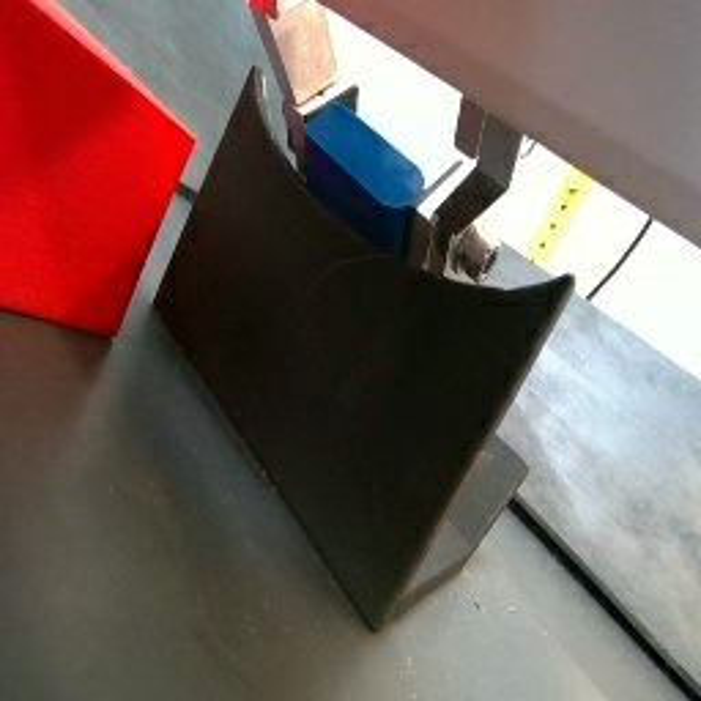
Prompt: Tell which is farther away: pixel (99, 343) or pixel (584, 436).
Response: pixel (584, 436)

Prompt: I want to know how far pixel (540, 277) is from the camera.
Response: 427 millimetres

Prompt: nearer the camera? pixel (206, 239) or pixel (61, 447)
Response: pixel (61, 447)

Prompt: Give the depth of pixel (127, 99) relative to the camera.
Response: 98 millimetres

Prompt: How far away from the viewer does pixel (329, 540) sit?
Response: 111 millimetres

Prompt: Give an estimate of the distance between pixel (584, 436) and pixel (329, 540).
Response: 281 millimetres

